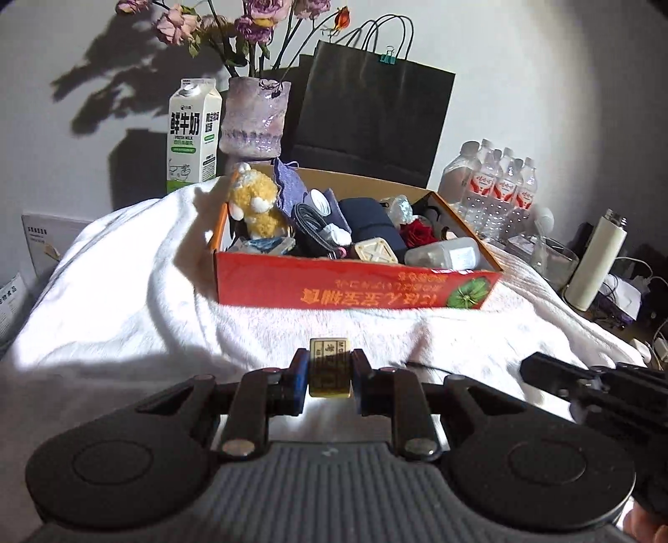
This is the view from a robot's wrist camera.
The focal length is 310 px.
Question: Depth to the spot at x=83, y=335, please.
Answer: 8.5 in

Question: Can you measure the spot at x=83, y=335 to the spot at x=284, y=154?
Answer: 17.9 in

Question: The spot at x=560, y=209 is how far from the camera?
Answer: 25.0 in

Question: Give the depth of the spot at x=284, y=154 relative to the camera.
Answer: 21.4 in

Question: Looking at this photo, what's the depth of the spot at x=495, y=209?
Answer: 24.4 in

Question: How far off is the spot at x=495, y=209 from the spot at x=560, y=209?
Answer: 9.0 in

